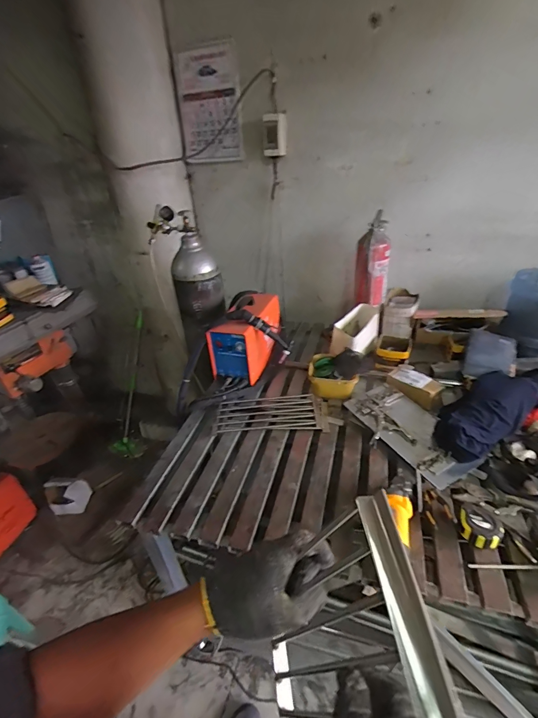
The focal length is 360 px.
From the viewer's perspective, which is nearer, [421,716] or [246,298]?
[421,716]

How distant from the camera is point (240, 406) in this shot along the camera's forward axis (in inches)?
50.00

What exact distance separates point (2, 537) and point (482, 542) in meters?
1.944

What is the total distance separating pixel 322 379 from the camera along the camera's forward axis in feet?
4.084

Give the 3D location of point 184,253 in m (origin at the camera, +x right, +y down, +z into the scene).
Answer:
(-0.344, -0.427, 1.444)

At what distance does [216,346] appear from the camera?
1.294 m

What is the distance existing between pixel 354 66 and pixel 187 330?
118.9 centimetres

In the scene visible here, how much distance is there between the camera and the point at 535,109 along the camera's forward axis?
1174mm

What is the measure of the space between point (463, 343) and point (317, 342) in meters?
0.613

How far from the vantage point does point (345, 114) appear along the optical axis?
1326 mm

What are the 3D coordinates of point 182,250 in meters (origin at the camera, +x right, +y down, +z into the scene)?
(-0.354, -0.443, 1.457)

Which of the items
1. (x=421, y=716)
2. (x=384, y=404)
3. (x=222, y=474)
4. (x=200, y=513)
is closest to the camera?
(x=421, y=716)

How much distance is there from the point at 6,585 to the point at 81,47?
2.146 meters

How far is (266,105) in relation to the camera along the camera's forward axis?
1.326 m

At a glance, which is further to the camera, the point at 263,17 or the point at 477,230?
the point at 477,230

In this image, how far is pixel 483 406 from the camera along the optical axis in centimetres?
102.8

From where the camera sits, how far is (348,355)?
1270 mm

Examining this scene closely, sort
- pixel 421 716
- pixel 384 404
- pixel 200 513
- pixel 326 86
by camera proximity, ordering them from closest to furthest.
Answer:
pixel 421 716
pixel 200 513
pixel 384 404
pixel 326 86

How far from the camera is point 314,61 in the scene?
4.092 ft

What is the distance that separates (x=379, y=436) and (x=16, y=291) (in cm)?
147.7

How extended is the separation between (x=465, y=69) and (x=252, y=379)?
1.242 meters

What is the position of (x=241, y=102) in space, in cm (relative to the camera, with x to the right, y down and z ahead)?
(-10.2, -94.9, 131.5)
